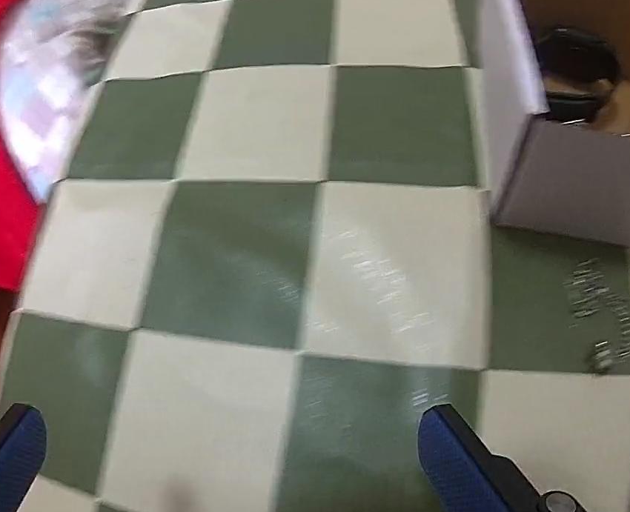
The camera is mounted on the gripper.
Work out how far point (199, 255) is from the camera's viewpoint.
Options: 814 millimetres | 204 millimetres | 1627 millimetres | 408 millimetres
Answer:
204 millimetres
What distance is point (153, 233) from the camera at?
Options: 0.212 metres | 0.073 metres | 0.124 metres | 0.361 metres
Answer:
0.212 metres
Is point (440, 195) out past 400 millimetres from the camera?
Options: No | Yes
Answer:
No
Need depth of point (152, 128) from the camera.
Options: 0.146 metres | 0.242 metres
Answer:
0.242 metres
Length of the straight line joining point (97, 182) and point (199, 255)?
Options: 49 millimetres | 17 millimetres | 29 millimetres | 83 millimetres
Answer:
83 millimetres
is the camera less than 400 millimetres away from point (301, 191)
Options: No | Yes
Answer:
Yes
